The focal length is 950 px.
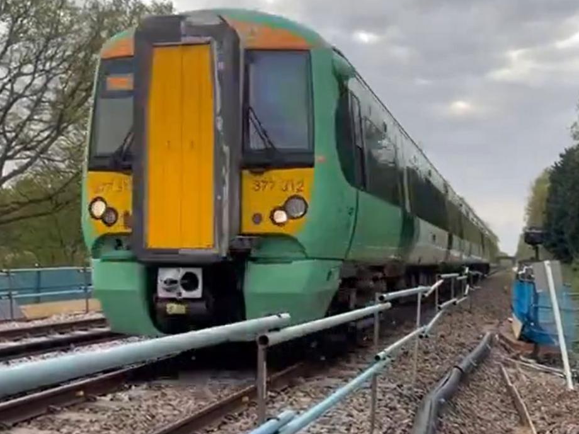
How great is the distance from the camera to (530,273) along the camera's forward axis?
657 inches

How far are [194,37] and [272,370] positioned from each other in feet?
10.7

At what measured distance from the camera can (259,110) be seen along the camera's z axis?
8.77m

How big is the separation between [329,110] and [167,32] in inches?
64.9

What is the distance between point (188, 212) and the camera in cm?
843

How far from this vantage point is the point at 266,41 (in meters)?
8.88

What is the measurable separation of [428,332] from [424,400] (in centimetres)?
437

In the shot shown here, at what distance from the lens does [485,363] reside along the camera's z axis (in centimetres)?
1260

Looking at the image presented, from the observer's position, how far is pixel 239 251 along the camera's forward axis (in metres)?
8.50

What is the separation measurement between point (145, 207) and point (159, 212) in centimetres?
13

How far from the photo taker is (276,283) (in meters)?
8.40

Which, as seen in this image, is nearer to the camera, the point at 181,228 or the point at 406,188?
the point at 181,228

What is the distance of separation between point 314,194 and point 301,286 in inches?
33.2

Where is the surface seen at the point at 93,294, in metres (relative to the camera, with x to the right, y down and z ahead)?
(-1.89, 0.75, 9.23)

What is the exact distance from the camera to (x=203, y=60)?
335 inches

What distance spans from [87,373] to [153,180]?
6.33 metres

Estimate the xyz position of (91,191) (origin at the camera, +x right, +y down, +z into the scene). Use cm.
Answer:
(-185, -24, 895)

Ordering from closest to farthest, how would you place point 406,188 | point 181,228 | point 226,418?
1. point 226,418
2. point 181,228
3. point 406,188

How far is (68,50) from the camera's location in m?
28.0

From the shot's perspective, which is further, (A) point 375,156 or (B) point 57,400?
(A) point 375,156

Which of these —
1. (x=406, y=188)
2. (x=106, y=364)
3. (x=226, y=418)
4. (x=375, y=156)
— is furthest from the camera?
(x=406, y=188)

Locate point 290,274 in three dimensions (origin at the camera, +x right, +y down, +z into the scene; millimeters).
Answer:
(11, 512, 8391)

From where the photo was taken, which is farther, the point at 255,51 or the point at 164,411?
the point at 255,51
